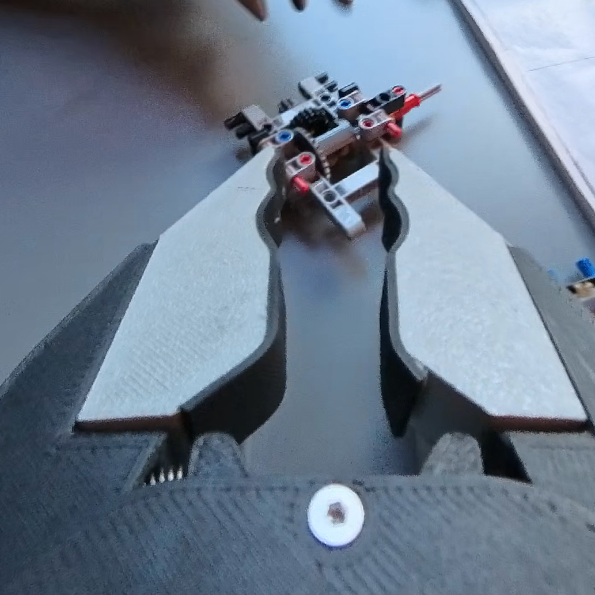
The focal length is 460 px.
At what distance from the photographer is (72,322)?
0.270ft

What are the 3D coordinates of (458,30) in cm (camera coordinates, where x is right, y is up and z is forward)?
(9.2, 15.1, 23.2)

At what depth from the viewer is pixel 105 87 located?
9.57 inches

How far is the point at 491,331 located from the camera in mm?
77

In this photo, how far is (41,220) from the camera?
0.215 meters

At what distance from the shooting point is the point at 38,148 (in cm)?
23.2

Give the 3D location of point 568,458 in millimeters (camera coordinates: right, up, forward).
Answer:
(35, -20, 62)

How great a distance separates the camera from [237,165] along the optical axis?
0.705 feet

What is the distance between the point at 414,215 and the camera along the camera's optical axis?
0.328 feet

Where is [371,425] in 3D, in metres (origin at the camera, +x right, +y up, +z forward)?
(0.026, -0.041, 0.169)

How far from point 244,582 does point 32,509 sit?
0.091 feet

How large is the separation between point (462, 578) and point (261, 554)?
20mm

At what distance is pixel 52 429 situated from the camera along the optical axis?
0.070 m

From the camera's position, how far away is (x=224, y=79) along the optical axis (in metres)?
0.236

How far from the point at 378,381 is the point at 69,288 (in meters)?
0.130
